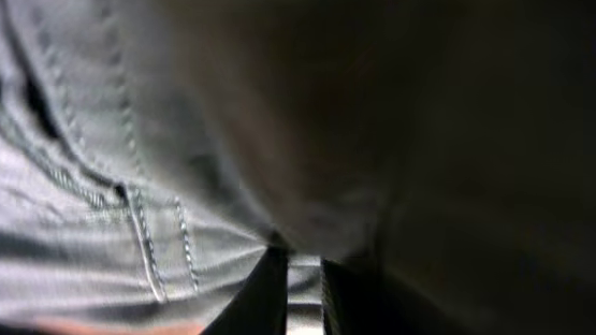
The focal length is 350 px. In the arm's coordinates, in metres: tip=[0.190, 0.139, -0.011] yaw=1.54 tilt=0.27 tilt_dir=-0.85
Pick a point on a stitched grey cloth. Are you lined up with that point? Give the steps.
Stitched grey cloth: pixel (116, 229)
Where the gripper would land: (307, 254)
Gap right in the picture ~ -0.058 m
Gap up in the picture ~ 0.001 m
Picture right, in the arm's axes = (cos(yaw), sin(yaw)) = (cos(1.54), sin(1.54)) = (0.031, 1.000)
Picture up, in the arm's axes = (-sin(yaw), cos(yaw)) = (-1.000, 0.031)
Move = gap right * picture right + gap up * picture up = -0.058 * (0.031, 1.000) + 0.001 * (-1.000, 0.031) = (-0.003, -0.058) m
New position = tip + move = (0.190, 0.139) + (-0.003, -0.058) = (0.187, 0.081) m
Length of the move = sqrt((-0.003)**2 + (-0.058)**2) = 0.058 m
Lined up (within 0.02 m)? 0.058 >= 0.02, so no
